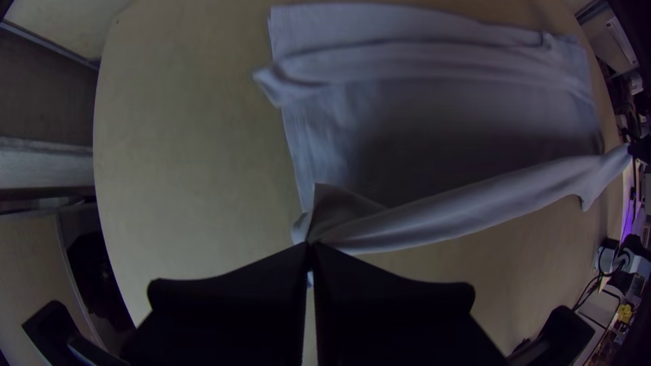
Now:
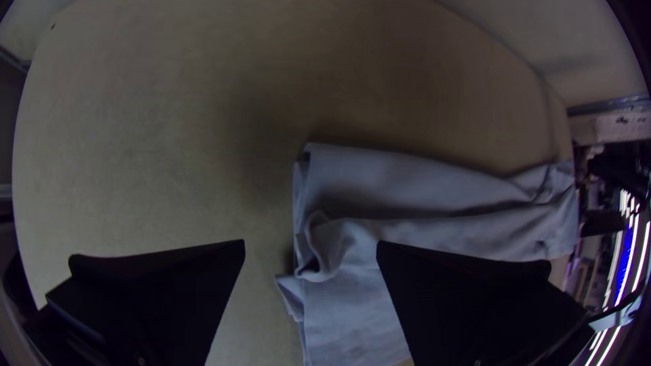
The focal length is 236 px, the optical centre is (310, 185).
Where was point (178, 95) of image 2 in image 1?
[211, 19]
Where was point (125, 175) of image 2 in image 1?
[182, 60]
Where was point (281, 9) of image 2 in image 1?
out of view
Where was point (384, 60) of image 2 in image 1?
out of view
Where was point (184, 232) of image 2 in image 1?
[214, 74]
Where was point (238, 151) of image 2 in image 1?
[244, 30]
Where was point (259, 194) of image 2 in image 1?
[256, 44]
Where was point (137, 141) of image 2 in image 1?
[190, 43]
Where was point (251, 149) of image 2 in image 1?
[250, 27]
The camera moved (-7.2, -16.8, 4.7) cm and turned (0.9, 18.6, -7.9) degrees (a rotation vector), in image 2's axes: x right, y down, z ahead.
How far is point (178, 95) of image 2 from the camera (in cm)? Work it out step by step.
Same point in image 1: (211, 19)
Lens distortion: too large to triangulate
Estimated depth ≈ 13.1 cm
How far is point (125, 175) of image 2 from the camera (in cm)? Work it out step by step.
Same point in image 1: (182, 60)
Lens distortion: too large to triangulate
Estimated depth ≈ 12.2 cm
